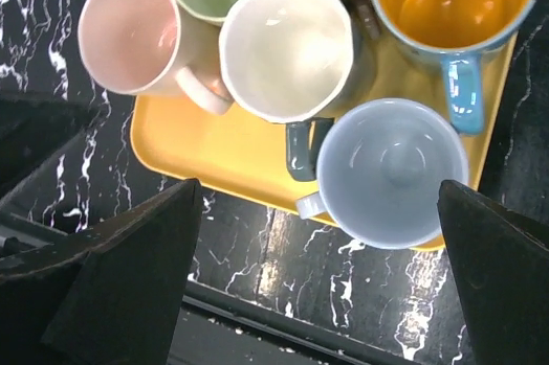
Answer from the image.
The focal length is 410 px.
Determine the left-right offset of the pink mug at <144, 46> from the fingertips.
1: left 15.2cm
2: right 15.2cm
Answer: 1
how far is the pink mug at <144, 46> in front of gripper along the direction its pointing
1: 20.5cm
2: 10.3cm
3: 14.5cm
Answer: 1
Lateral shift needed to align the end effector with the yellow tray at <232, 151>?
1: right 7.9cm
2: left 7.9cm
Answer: 2
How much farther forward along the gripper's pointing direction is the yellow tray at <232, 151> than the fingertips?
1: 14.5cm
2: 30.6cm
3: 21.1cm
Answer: 1
